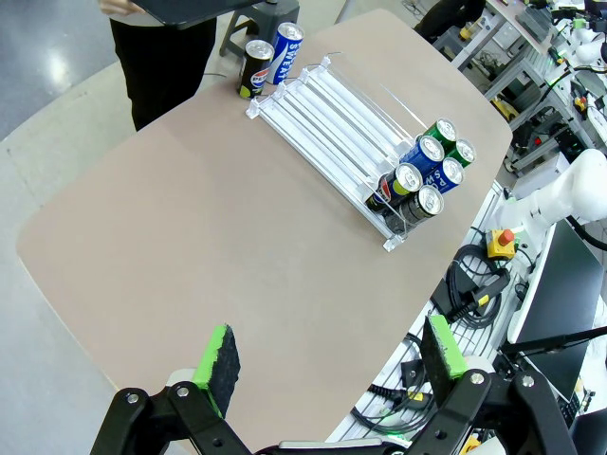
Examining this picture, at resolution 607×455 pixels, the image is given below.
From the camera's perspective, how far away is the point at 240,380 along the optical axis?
0.48 metres

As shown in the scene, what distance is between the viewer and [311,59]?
73.3 cm

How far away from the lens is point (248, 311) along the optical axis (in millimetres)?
517

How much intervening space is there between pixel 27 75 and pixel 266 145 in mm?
1839

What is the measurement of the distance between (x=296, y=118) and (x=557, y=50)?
245.0 centimetres

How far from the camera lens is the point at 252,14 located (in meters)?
1.49

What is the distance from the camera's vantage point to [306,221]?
596 mm

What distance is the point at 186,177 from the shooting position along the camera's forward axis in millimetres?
550

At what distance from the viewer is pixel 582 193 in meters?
0.63

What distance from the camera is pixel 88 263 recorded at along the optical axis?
1.501 feet

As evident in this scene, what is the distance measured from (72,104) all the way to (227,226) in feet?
4.94

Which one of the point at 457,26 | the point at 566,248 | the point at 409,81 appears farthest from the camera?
the point at 457,26

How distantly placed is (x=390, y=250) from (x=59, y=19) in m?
2.46

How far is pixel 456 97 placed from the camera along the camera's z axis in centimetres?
87.9

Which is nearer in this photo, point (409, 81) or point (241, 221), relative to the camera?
point (241, 221)

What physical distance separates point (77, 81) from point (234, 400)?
182.7cm

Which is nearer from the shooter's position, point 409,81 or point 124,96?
point 409,81

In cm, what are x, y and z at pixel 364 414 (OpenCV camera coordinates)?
(13.1, 38.9, 65.2)

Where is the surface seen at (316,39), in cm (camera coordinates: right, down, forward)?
(3.3, -47.9, 76.4)

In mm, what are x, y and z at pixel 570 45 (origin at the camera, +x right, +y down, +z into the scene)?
(2006, -1401, 1713)

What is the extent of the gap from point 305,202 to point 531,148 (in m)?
2.31

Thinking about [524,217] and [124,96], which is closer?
[524,217]

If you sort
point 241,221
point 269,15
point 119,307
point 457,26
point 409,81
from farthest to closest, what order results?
1. point 457,26
2. point 269,15
3. point 409,81
4. point 241,221
5. point 119,307
